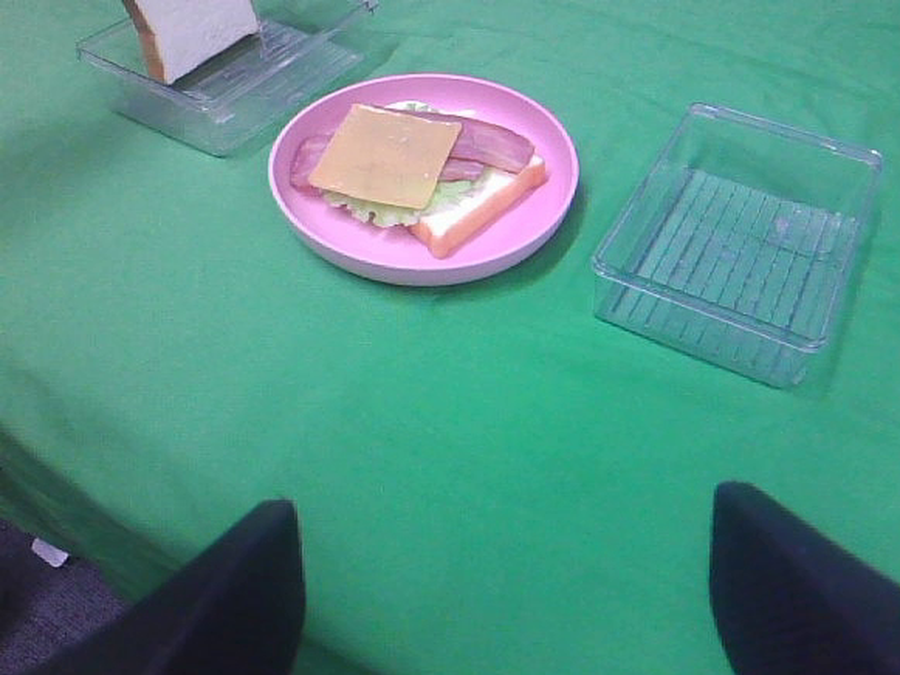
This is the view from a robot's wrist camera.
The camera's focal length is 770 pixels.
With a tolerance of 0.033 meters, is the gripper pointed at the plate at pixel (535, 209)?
no
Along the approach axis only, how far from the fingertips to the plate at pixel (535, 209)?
41.4 centimeters
